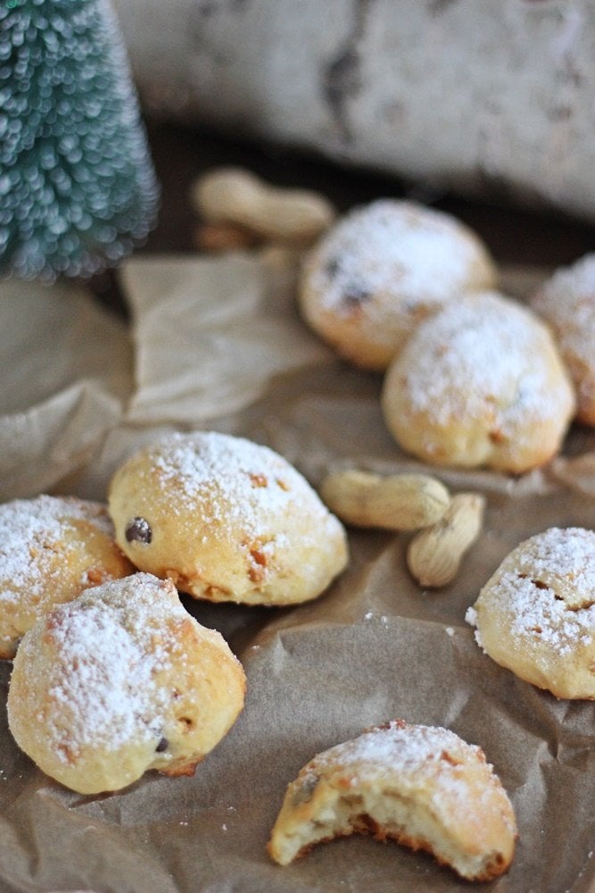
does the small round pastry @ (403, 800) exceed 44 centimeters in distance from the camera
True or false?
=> False
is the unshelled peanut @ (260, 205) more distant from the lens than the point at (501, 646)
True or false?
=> True
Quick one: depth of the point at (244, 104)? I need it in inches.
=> It's 17.4 inches away.
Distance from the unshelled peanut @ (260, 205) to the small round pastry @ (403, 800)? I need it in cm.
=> Roughly 20.0 centimeters in a straight line.
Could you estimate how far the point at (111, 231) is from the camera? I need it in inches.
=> Estimated at 15.7 inches.
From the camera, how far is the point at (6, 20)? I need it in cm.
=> It's about 33.7 centimeters away.
